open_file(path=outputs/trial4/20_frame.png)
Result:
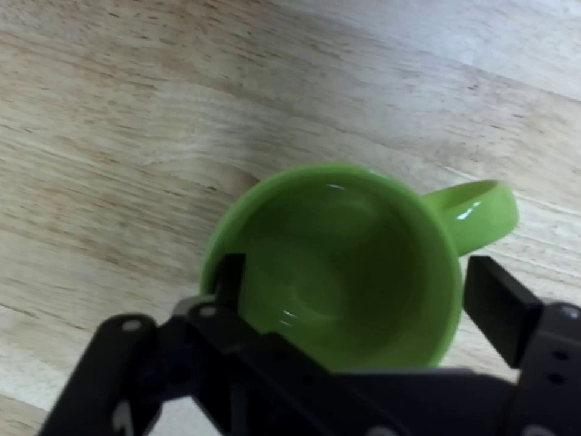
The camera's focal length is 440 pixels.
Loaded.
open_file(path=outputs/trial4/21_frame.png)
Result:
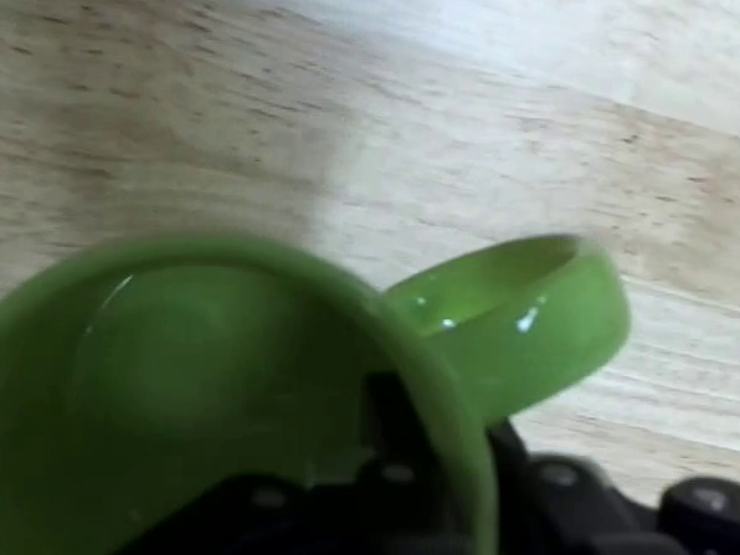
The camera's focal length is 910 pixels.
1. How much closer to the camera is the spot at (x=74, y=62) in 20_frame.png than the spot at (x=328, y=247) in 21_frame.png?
59 mm
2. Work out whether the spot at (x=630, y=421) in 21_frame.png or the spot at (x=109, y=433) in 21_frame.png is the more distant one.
the spot at (x=630, y=421) in 21_frame.png
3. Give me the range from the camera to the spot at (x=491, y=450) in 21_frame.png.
142 mm
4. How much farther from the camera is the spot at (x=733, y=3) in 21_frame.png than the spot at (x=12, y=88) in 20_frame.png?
64 mm
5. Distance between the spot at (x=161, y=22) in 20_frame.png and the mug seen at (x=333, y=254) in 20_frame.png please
152 mm
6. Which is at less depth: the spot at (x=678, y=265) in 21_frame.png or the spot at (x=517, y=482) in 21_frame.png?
the spot at (x=517, y=482) in 21_frame.png
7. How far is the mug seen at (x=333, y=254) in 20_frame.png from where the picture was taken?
215 mm
